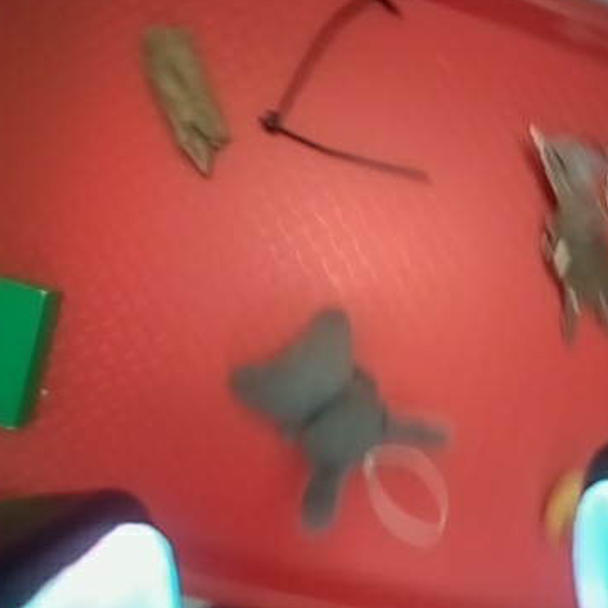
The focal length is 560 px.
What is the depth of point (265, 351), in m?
0.247
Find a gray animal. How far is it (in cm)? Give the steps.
Location: (576, 246)
Opposite edges: (564, 140), (598, 320)
Span in pixels = √((598 − 564)² + (320 − 140)²) = 183 px
Physical span ≈ 8.7 cm
Depth = focal length × physical span / span in pixels = 560 × 8.7 / 183 = 26.6 cm
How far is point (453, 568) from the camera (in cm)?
26.0
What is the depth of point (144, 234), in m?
0.240
